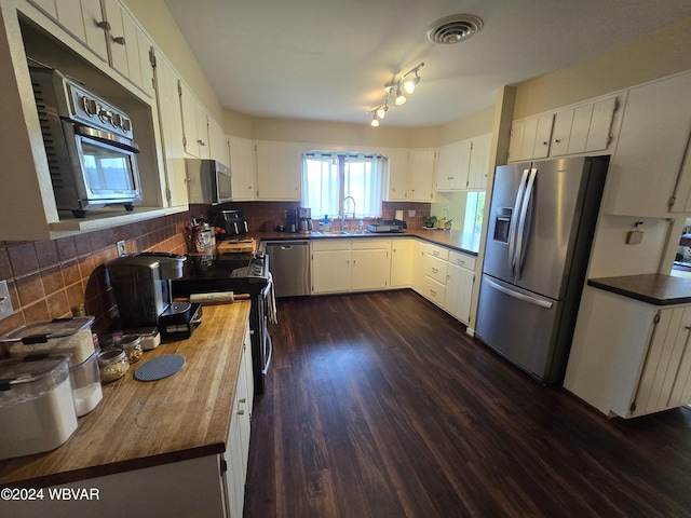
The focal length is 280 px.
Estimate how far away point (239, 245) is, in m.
2.656
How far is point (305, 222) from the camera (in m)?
4.090
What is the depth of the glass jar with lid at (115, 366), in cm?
99.6
